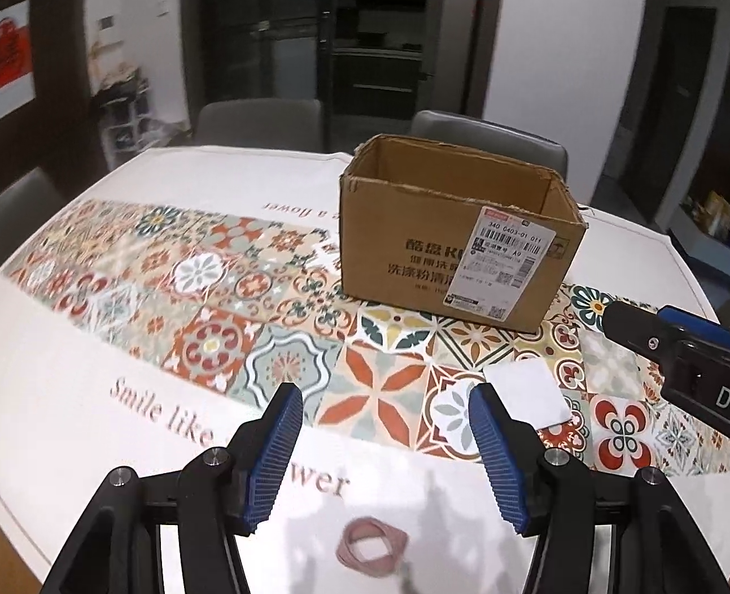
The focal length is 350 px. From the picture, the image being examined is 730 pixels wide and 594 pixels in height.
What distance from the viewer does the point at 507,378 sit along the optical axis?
0.325 meters

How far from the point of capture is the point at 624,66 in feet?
2.856

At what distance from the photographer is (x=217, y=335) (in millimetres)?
360

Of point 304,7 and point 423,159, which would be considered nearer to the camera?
point 423,159

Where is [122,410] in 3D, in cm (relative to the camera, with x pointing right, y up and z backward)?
(-25.4, -11.5, -28.3)

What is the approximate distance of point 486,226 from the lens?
294mm

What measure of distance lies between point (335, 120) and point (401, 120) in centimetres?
65.8

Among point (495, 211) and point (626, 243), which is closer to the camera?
point (495, 211)

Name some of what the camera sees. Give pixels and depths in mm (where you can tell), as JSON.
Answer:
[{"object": "open cardboard box", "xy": [459, 251], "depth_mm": 320}, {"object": "pink ring-shaped band", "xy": [371, 546]}, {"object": "tablecloth", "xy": [51, 386]}]

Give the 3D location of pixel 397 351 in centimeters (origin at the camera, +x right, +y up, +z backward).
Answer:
(3.4, -5.6, -35.4)

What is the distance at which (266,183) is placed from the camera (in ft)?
2.047

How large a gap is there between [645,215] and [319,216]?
10.131 feet

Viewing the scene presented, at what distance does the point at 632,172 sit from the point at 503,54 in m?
2.536

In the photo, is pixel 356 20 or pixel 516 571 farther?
pixel 356 20

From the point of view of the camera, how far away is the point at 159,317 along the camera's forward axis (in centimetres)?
37.6

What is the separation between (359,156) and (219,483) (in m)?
0.342

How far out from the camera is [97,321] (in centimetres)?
36.4

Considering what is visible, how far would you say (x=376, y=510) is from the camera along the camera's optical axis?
23.8 centimetres
